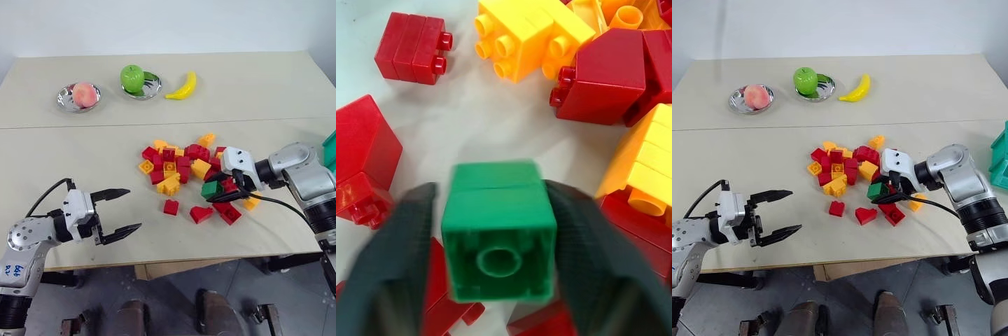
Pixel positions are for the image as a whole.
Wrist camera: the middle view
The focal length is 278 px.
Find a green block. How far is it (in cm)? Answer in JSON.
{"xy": [498, 234], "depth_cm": 7.2}
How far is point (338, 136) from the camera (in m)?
0.102
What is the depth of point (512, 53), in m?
0.123
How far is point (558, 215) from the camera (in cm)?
8.2
